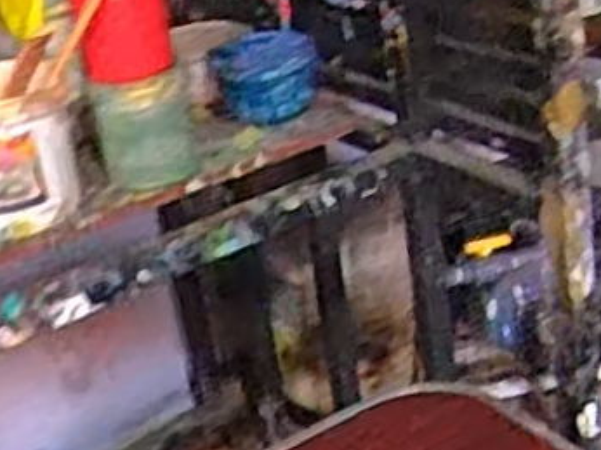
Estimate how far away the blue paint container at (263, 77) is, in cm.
113.0
